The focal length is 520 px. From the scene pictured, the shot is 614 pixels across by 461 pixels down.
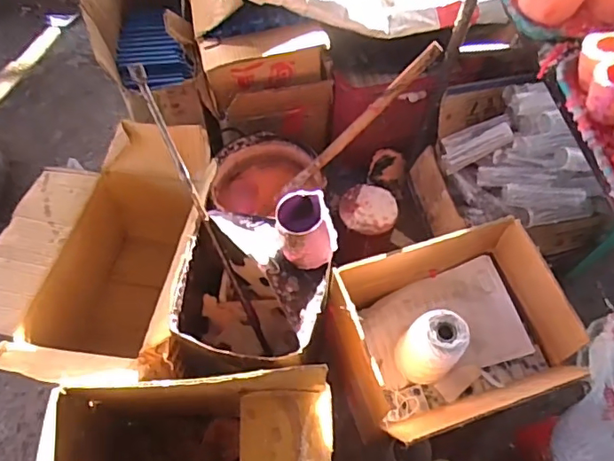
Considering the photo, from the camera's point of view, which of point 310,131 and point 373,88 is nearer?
point 373,88

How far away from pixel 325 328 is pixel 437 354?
299 millimetres

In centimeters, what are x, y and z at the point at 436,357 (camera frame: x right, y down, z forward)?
(19.8, 19.6, 80.7)

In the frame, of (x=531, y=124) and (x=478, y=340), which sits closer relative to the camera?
(x=478, y=340)

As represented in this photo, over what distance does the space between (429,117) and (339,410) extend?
2.170 feet

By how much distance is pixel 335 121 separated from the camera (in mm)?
1243

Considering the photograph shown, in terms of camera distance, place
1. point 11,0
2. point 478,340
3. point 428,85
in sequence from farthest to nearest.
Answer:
point 11,0 > point 428,85 > point 478,340

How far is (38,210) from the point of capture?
3.312ft

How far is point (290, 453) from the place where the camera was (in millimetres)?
687

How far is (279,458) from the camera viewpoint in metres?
0.677

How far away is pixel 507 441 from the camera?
1035 mm

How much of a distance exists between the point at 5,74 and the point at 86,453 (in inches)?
49.95

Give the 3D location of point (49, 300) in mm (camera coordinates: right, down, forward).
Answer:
(-469, 128, 955)

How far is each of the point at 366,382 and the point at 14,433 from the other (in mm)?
714

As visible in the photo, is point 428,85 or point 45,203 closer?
point 45,203

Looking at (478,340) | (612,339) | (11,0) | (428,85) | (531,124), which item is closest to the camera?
(612,339)

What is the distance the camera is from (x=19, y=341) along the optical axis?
872 millimetres

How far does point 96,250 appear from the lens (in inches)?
43.20

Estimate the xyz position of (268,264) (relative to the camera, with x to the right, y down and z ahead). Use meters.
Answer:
(-0.061, 0.054, 0.836)

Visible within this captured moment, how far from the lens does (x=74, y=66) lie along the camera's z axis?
5.088ft

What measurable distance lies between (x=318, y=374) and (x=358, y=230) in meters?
0.470

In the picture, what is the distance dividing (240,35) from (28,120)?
76.1 cm

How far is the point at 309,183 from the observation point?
1.193 metres
